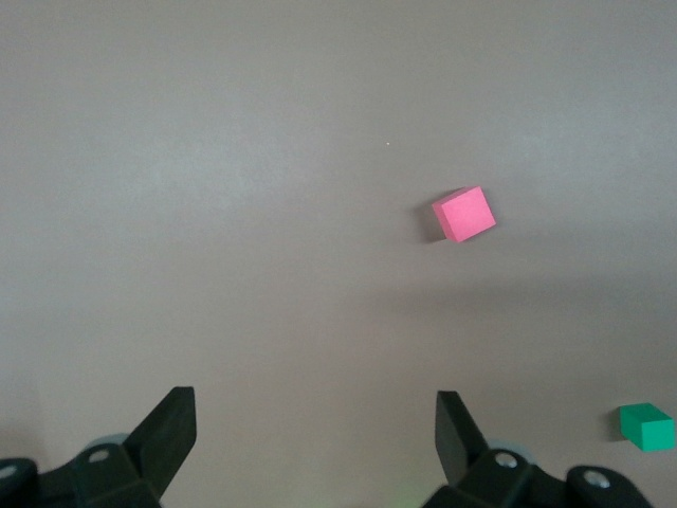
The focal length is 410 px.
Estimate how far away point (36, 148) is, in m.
0.619
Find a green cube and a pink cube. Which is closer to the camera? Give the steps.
Green cube: at (647, 425), depth ≈ 63.0 cm
Pink cube: at (463, 212), depth ≈ 56.9 cm
Depths: 56.9 < 63.0
Closer: pink cube
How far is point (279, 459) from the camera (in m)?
0.695
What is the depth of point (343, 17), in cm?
58.7
